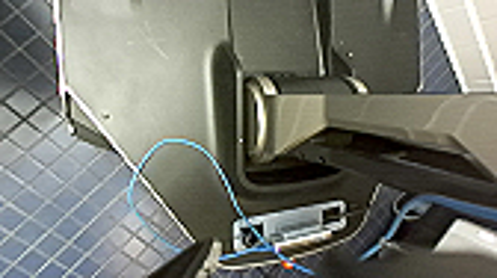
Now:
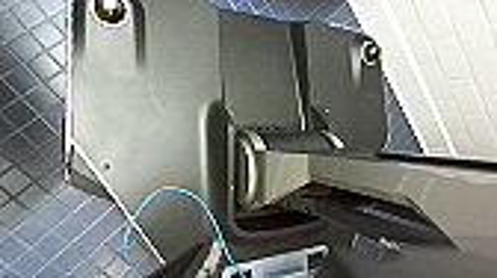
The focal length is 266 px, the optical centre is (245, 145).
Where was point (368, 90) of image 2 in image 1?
[401, 28]
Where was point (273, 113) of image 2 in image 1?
[288, 57]
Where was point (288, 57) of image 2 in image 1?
out of view
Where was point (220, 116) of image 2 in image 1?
[228, 61]
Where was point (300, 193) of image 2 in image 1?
[315, 141]
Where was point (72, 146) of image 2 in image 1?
[67, 93]
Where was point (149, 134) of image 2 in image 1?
[149, 81]
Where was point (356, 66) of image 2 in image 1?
[388, 1]
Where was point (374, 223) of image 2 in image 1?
[400, 173]
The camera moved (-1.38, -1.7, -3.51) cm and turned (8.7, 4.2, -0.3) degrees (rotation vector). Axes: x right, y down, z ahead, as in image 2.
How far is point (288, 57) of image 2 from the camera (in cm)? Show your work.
Match in image 1: out of view, so can't triangulate
Depth ~ 56.2 cm
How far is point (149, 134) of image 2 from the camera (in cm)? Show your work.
Match in image 1: (149, 81)
Lens distortion: small
With the camera's turn undone = (149, 81) rotated by (-8.7, -4.2, 0.3) degrees = (129, 121)
Shift in x = 129 - 149 = -20 px
Pixels from centre = 129 - 245 = -116 px
Depth = (focal length * move right - pixels from centre * move ahead) / shift = (266 * (-1.38) - (-116) * (-3.51)) / (-20) = (-367.08 - 407.16) / (-20) = -774.24 / (-20) = 38.7 cm
